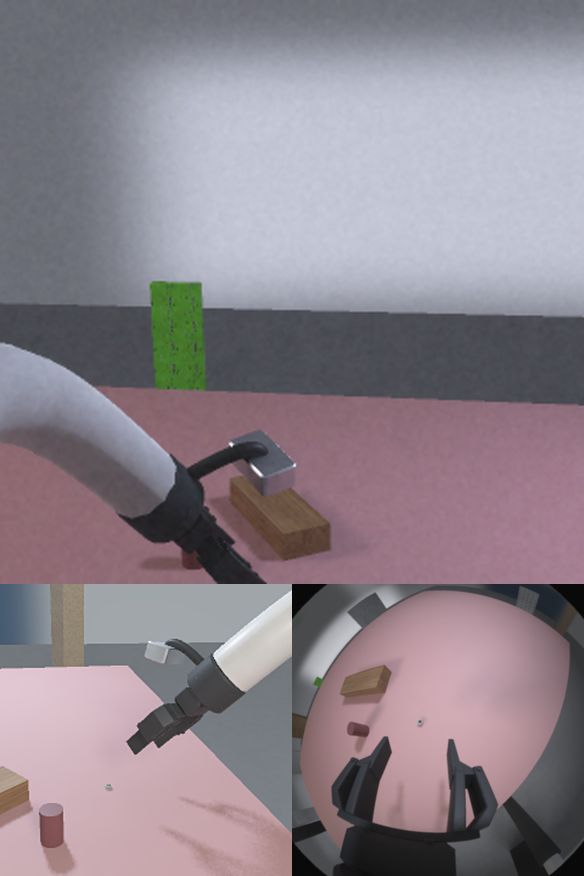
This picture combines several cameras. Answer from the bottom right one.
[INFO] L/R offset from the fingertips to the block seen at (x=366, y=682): left 5.6 inches
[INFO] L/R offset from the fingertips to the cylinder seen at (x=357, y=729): left 5.6 inches
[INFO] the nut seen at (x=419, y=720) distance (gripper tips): 3.5 inches
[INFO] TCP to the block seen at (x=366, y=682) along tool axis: 5.7 inches
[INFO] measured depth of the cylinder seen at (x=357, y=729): 7.6 inches
